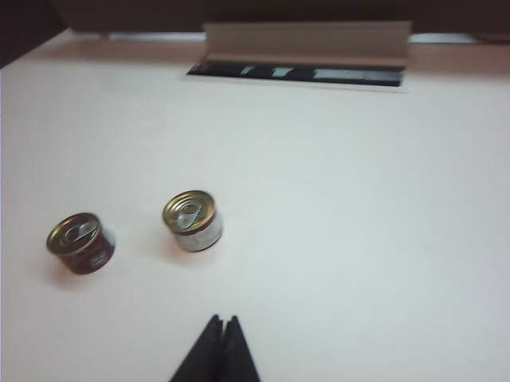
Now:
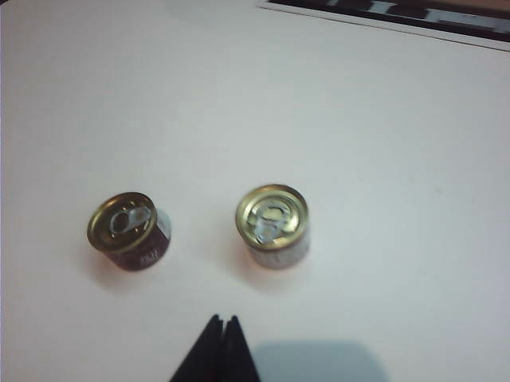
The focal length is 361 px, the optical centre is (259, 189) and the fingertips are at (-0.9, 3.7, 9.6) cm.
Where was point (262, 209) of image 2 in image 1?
[182, 208]
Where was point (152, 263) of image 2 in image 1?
[101, 266]
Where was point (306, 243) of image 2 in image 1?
[218, 228]
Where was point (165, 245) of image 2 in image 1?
[111, 251]
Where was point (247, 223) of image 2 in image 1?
[172, 219]
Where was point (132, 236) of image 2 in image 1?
[82, 242]
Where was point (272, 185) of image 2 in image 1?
[189, 191]
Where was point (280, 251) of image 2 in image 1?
[197, 232]
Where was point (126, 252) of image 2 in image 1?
[78, 254]
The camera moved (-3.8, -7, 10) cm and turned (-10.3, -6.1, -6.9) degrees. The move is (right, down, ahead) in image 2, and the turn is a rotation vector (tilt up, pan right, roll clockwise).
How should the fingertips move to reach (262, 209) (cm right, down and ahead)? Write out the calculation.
Match in image 1: (182, 208)
Lens distortion: small
Corrected for the turn = (182, 208) rotated by (10.3, 6.1, 6.9) degrees = (223, 136)
Parallax in y = 136 − 209 = -73 px
Pixels from centre = 136 − 189 = -53 px
Depth = (focal length × move down − pixels from centre × move ahead) ÷ parallax = (361 × (-7) − (-53) × 10) ÷ (-73) = (-2527 − (-530)) ÷ (-73) = -1997 ÷ (-73) = 27.4 cm
Right of the camera = (x − centre x) × depth ÷ focal length = (262 − 259) × 27.4 ÷ 361 = 0.2 cm
Down from the camera = (y − centre y) × depth ÷ focal length = (209 − 189) × 27.4 ÷ 361 = 1.5 cm
From the fingertips = (right, down, depth) − fingertips = (0.2, 1.5, 27.4) − (-0.9, 3.7, 9.6) = (1.1, -2.2, 17.8) cm
Would closing now pinch that exact spot? no
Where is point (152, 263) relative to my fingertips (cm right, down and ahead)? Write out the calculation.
Match in image 1: (101, 266)
Lens distortion: small
Corrected for the turn = (101, 266) rotated by (10.3, 6.1, 6.9) degrees = (143, 182)
Parallax in y = 182 − 263 = -81 px
Pixels from centre = 182 − 189 = -7 px
Depth = (focal length × move down − pixels from centre × move ahead) ÷ parallax = (361 × (-7) − (-7) × 10) ÷ (-81) = (-2527 − (-70)) ÷ (-81) = -2457 ÷ (-81) = 30.3 cm
Right of the camera = (x − centre x) × depth ÷ focal length = (152 − 259) × 30.3 ÷ 361 = -9.0 cm
Down from the camera = (y − centre y) × depth ÷ focal length = (263 − 189) × 30.3 ÷ 361 = 6.2 cm
From the fingertips = (right, down, depth) − fingertips = (-9.0, 6.2, 30.3) − (-0.9, 3.7, 9.6) = (-8.1, 2.5, 20.7) cm
Would closing now pinch that exact spot? no
